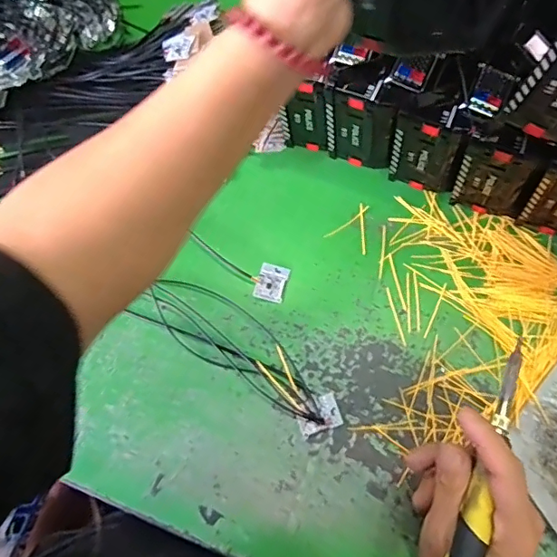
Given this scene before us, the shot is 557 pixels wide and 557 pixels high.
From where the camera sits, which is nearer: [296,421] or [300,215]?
[296,421]

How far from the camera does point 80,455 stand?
0.441m

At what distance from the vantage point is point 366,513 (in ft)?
1.297

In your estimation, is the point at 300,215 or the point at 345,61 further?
the point at 300,215

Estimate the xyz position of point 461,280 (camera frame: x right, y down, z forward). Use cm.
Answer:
(16.3, 0.0, 44.3)

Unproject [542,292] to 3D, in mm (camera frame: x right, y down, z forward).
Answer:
(230, 12, 428)

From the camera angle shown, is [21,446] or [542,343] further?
[542,343]

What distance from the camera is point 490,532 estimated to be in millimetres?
300

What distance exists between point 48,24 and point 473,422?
0.578 m

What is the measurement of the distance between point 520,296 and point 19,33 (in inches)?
22.29

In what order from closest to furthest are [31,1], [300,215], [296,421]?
[296,421]
[300,215]
[31,1]

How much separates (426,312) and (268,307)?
13.6 centimetres

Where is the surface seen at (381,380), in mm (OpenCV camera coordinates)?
(86, 80, 425)

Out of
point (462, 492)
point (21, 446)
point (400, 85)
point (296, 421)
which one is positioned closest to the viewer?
point (21, 446)

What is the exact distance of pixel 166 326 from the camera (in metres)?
0.463

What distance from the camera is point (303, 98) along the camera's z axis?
1.400 feet

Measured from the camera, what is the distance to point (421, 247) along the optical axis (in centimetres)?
45.9

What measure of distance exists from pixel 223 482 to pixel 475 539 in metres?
0.191

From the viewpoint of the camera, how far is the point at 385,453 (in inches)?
16.08

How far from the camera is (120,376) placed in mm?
456

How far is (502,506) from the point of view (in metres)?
0.297

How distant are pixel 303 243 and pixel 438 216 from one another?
0.130 m
